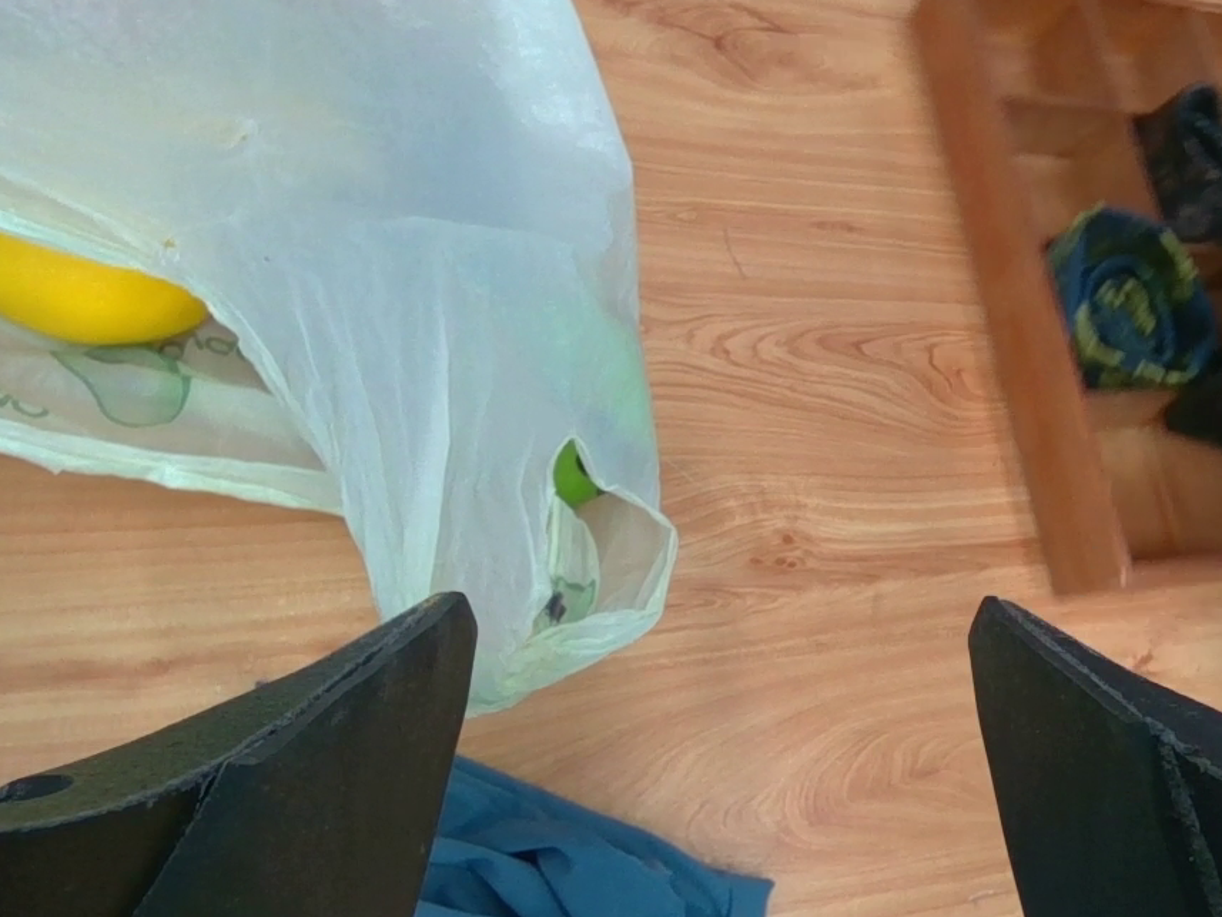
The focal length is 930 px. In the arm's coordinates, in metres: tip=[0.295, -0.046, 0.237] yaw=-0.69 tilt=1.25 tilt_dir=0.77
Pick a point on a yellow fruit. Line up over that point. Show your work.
Yellow fruit: pixel (57, 283)
Spot straight below the gripper: (537, 752)
Error right in the picture ≈ -0.173 m
Error up in the picture ≈ 0.134 m
Picture right, in the arm's axes = (cos(yaw), sin(yaw)) = (cos(-0.69), sin(-0.69)) = (0.771, -0.637)
Picture up, in the arm's axes = (-sin(yaw), cos(yaw)) = (0.637, 0.771)
Move = error right × picture right + error up × picture up = -0.173 × (0.771, -0.637) + 0.134 × (0.637, 0.771) = (-0.048, 0.214) m
Target = tip + move = (0.295, -0.046) + (-0.048, 0.214) = (0.247, 0.168) m
Distance to move = √((-0.048)² + 0.214²) = 0.219 m
Lined up before moving (within 0.02 m)? 0.219 ≥ 0.02, so no
